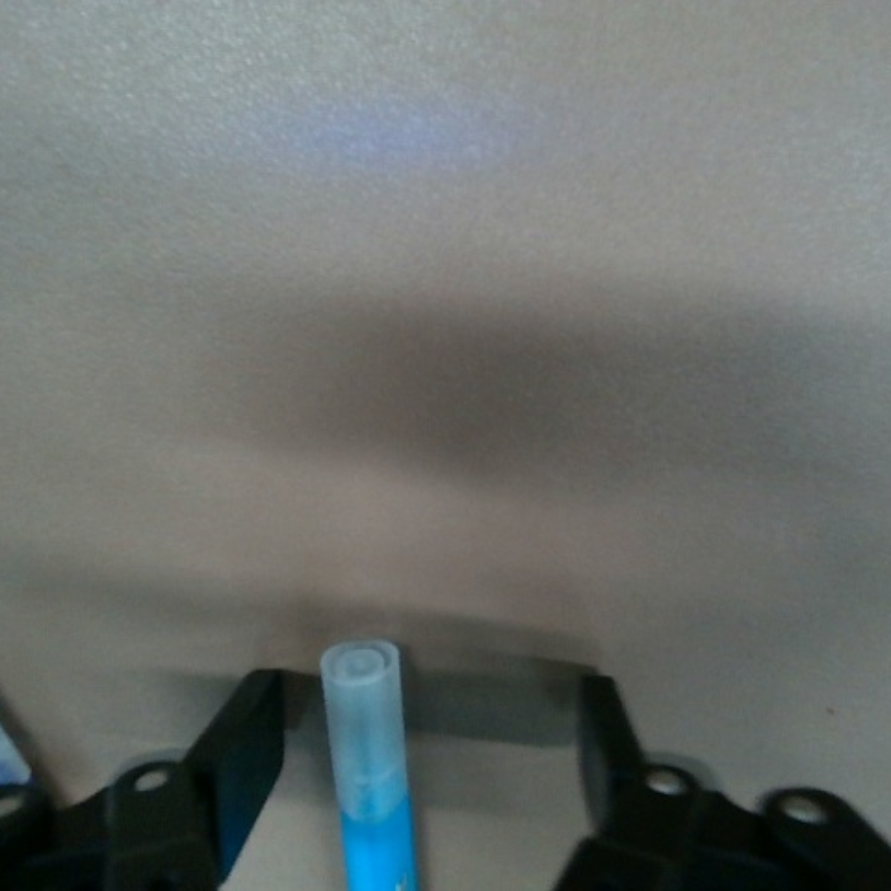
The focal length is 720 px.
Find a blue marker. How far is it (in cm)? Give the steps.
Position in the image: (359, 669)
Edges: (335, 770), (405, 764)
Size in the image = sqrt((405 - 335)^2 + (770 - 764)^2) = 70 px
Actual size ≈ 1.5 cm
Distance from the camera = focal length * actual size / size in the image = 720 * 1.5 / 70 = 15.4 cm
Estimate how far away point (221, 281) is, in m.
0.124
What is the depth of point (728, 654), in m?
0.152
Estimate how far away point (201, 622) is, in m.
0.145
